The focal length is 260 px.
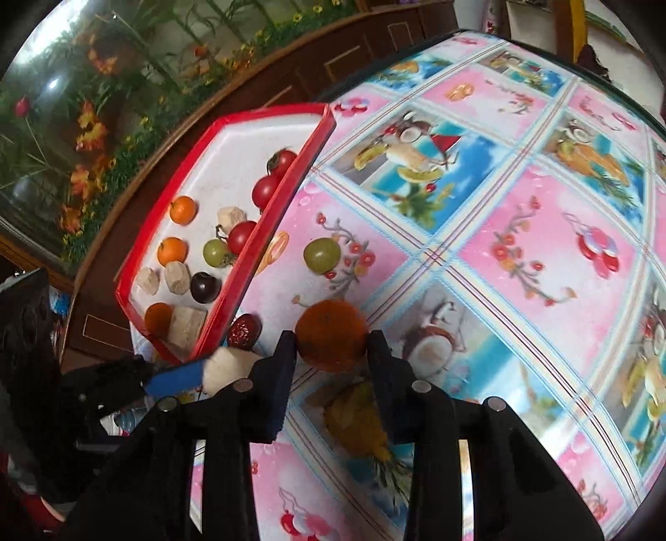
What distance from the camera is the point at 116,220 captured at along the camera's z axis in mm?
666

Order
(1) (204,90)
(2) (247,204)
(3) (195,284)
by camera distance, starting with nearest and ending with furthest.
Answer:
1. (3) (195,284)
2. (2) (247,204)
3. (1) (204,90)

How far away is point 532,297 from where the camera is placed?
12.0 centimetres

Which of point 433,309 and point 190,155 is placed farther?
point 190,155

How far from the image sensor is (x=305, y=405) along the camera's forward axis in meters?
0.15

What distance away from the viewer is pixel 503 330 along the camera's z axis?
122 mm

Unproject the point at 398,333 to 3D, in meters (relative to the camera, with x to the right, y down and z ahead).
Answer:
(0.041, 0.036, 0.147)

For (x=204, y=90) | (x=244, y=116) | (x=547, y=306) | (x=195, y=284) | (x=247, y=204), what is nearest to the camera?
(x=547, y=306)

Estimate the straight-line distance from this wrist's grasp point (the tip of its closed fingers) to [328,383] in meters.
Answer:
0.04

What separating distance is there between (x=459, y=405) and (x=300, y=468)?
0.397 ft

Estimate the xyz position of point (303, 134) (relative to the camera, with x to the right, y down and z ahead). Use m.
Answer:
(-0.030, -0.159, 0.259)

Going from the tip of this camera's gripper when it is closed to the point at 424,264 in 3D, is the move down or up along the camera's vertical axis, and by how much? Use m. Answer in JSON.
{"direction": "up", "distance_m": 0.043}

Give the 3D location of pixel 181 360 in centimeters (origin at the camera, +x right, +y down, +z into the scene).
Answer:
(-12.8, 7.4, 18.5)

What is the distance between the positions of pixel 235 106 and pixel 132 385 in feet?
3.06

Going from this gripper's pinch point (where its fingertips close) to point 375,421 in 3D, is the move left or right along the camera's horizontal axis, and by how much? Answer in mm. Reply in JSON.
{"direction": "right", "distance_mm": 25}

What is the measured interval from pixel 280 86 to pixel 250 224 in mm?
894

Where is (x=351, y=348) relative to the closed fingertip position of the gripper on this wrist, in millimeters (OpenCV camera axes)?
(8, -4, -20)

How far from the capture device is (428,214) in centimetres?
17.1

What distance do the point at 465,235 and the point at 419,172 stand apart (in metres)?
0.07

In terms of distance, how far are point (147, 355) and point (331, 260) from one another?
8.94 inches

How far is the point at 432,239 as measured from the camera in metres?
0.16

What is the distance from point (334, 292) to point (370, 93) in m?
0.25

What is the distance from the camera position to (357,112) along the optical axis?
249 millimetres

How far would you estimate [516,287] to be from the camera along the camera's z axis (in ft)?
0.42

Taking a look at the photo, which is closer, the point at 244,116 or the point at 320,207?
the point at 320,207

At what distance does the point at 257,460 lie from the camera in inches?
5.65

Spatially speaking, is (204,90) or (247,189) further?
(204,90)
